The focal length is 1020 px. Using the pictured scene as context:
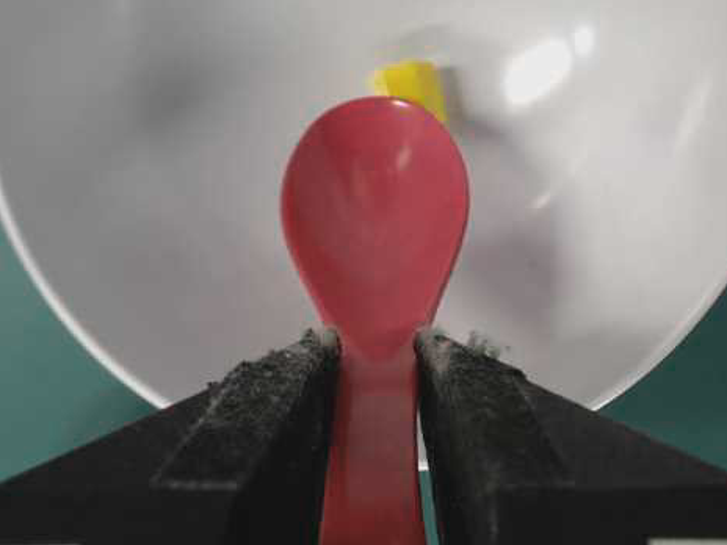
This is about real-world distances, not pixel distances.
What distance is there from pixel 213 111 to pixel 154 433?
0.135 meters

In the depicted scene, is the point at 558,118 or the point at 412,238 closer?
the point at 412,238

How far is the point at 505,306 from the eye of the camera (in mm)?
210

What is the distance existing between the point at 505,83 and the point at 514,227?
0.114 ft

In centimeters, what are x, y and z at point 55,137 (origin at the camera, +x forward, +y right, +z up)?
(20.7, -6.2, 2.7)

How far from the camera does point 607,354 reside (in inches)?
6.98

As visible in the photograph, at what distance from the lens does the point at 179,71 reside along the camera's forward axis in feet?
0.755

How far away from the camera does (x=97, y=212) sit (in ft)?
0.676

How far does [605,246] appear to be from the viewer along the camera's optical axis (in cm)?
20.2

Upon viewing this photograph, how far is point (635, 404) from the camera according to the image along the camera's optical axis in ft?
0.810

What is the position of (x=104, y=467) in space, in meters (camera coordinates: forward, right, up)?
(0.094, -0.024, -0.018)

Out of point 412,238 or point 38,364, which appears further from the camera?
point 38,364

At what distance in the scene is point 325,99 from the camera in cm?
23.6

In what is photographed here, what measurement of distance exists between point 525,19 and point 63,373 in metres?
0.150

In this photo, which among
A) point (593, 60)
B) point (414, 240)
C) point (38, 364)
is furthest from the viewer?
point (38, 364)

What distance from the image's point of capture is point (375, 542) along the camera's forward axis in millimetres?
142

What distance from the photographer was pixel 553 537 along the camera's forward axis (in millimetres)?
78

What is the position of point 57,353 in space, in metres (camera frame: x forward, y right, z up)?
(0.274, -0.082, -0.022)

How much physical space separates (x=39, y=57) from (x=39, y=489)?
14.3cm

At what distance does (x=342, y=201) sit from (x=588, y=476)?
10.3 cm

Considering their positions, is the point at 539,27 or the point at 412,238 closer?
the point at 412,238

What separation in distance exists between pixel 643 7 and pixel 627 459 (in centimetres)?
14.9

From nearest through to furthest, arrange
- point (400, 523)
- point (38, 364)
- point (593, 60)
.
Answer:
point (400, 523)
point (593, 60)
point (38, 364)
